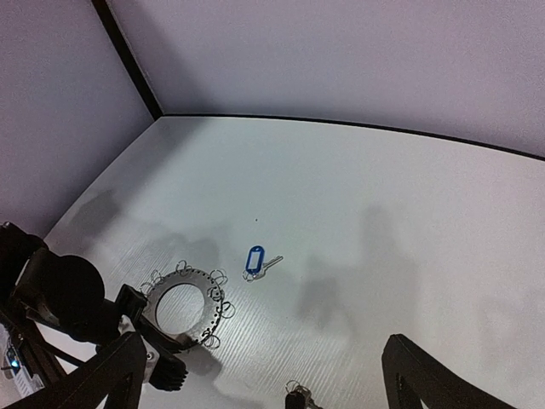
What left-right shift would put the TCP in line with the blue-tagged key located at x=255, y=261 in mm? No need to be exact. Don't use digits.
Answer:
sixteen millimetres left
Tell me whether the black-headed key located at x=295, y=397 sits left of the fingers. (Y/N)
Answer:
N
